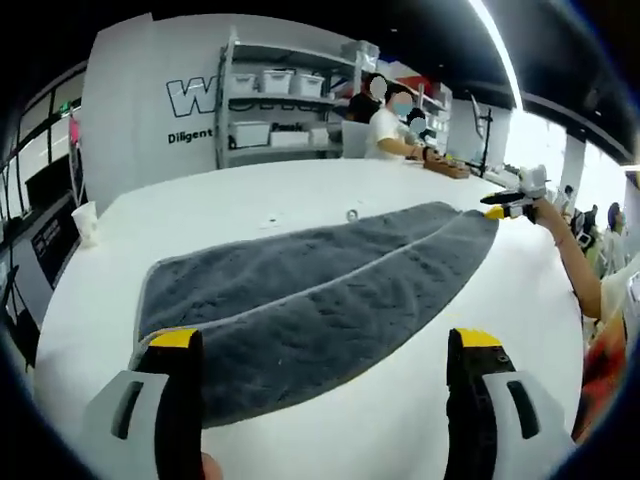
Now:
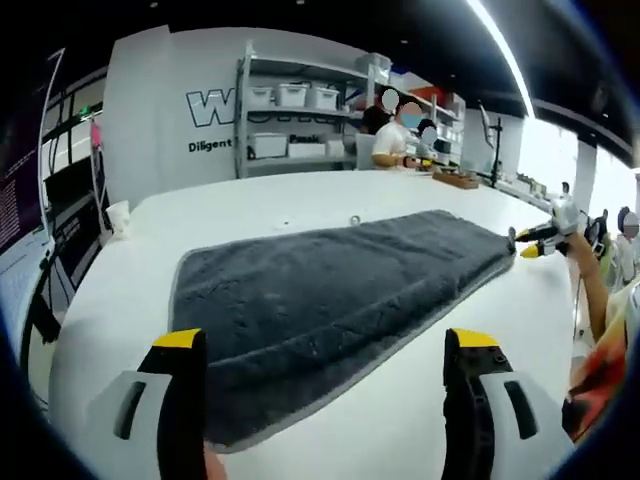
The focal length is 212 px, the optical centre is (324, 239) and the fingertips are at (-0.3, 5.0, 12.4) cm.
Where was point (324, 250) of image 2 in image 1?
[320, 255]
